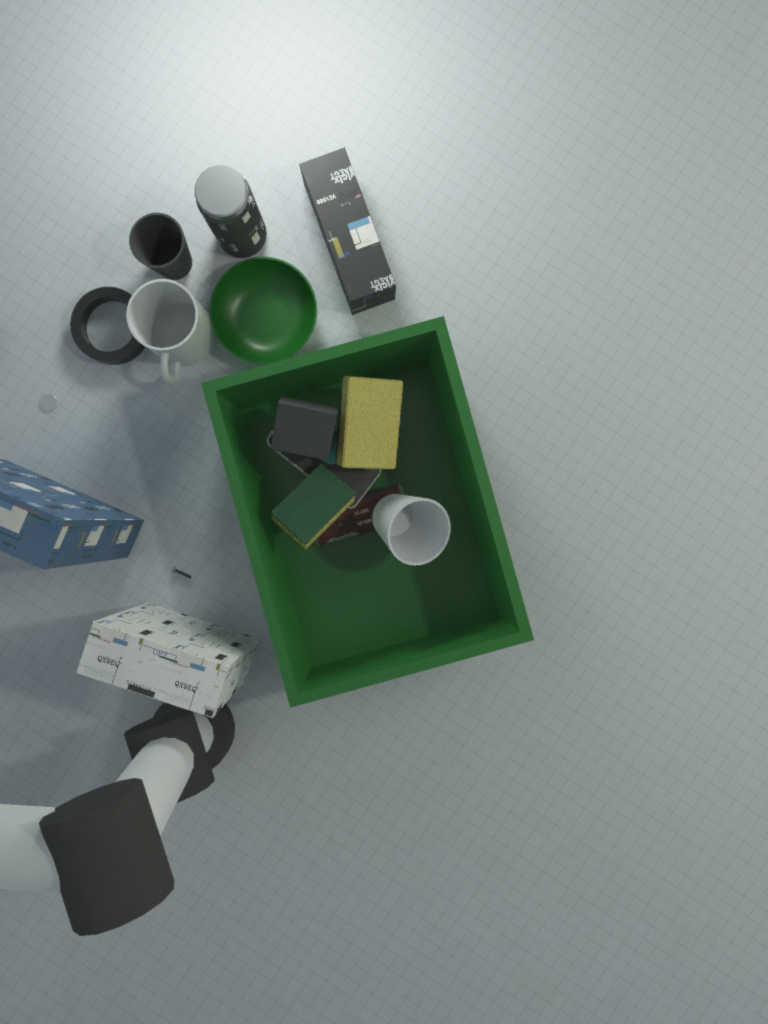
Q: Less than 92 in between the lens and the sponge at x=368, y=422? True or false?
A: True
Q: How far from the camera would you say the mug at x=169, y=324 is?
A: Around 43.5 in.
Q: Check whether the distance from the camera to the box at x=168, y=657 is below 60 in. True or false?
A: True
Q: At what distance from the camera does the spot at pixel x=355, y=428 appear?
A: Around 37.8 in.
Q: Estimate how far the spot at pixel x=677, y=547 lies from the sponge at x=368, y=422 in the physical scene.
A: Estimated: 18.9 in.
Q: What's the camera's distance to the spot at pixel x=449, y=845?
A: It's roughly 43.3 in from the lens.
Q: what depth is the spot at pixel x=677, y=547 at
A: 43.5 in or so.
